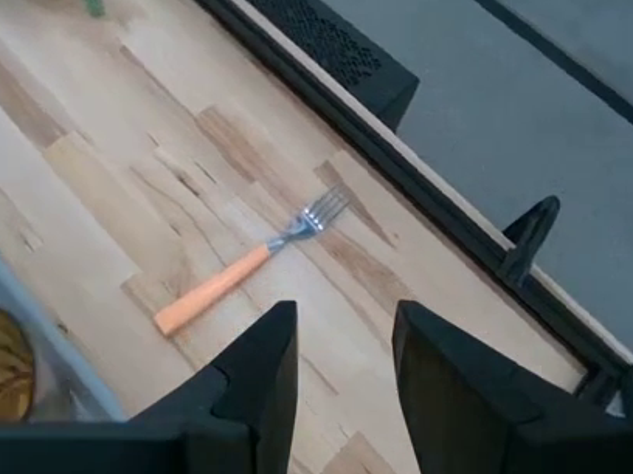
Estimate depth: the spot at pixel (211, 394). Approx. 2.6 in.
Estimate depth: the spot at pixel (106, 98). Approx. 18.8 in.
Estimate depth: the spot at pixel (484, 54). Approx. 69.7 in.
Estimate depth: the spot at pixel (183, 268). Approx. 16.6 in.
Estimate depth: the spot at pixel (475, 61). Approx. 68.9 in.
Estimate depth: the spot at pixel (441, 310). Approx. 17.5 in.
